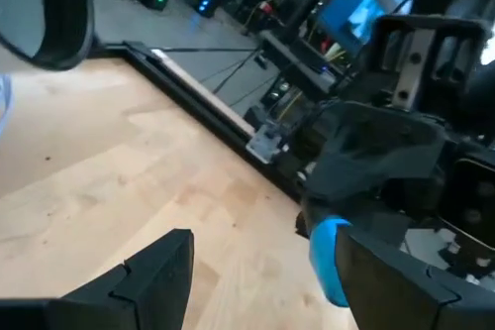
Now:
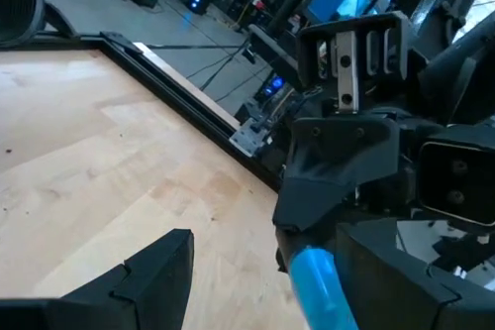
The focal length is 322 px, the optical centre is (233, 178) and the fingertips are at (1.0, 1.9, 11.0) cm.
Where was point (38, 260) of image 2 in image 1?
[80, 263]
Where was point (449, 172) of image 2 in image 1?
[475, 192]
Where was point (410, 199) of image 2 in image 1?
[428, 207]
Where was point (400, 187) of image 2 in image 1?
[425, 193]
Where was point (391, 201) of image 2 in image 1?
[411, 203]
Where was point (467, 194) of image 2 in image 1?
[484, 216]
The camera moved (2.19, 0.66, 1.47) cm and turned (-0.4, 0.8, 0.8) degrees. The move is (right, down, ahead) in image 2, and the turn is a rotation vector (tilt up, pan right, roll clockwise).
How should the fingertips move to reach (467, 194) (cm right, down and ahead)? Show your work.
Same point in image 1: (484, 216)
Lens distortion: too large to triangulate
Depth by eye ≈ 17.2 cm
Right of the camera ≈ 12.7 cm
Down from the camera ≈ 0.9 cm
Offset = (right, down, depth) − fingertips = (12.7, 0.9, 17.2) − (1.0, 1.9, 11.0) = (11.7, -1.0, 6.2) cm
Is that point where the fingertips would close? no
